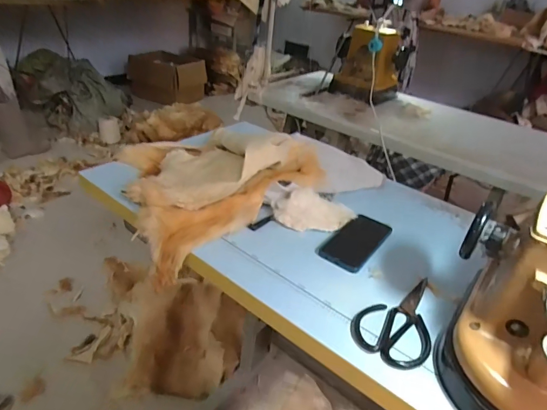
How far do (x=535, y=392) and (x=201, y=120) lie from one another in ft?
7.00

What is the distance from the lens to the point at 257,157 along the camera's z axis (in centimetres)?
68.3

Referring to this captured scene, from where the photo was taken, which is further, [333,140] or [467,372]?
[333,140]

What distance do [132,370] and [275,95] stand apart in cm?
103.0

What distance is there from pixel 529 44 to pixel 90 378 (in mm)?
2587

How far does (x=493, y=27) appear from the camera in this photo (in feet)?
7.58

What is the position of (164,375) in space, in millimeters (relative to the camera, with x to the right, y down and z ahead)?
(-324, 507, 1149)

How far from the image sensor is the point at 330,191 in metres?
0.85

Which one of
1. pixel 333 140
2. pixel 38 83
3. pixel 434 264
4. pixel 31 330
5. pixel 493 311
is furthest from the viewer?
pixel 38 83

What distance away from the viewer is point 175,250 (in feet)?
2.17

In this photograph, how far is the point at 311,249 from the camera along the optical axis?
685 mm

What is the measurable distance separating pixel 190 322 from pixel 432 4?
2.38 m

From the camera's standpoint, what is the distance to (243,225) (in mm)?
717

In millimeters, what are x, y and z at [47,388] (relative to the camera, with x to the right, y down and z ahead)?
(-668, 544, 1146)

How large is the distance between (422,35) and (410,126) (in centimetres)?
165.5

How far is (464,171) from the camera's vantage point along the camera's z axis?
1042 millimetres

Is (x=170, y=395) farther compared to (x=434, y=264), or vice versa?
(x=170, y=395)

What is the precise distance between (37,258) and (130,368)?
0.76 meters

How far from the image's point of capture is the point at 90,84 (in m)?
2.44

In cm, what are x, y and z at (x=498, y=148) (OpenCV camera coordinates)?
(73.2, -18.5, 125.8)

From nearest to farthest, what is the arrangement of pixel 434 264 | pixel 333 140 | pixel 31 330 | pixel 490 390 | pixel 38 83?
pixel 490 390
pixel 434 264
pixel 333 140
pixel 31 330
pixel 38 83

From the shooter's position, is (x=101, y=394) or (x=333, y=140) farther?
(x=333, y=140)

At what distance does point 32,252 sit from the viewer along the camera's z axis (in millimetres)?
1638
